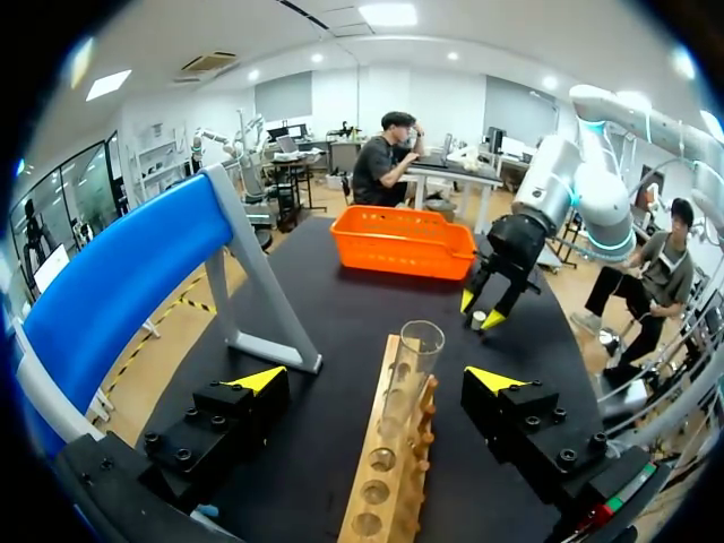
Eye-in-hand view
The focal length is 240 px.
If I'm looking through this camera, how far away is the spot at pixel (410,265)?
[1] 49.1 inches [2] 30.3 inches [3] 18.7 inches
3
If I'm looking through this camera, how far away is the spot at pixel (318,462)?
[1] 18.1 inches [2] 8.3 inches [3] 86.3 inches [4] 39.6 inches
2
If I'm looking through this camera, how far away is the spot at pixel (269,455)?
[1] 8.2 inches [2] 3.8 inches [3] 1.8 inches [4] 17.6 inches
1
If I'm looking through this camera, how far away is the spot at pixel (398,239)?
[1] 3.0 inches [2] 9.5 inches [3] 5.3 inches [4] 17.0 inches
4
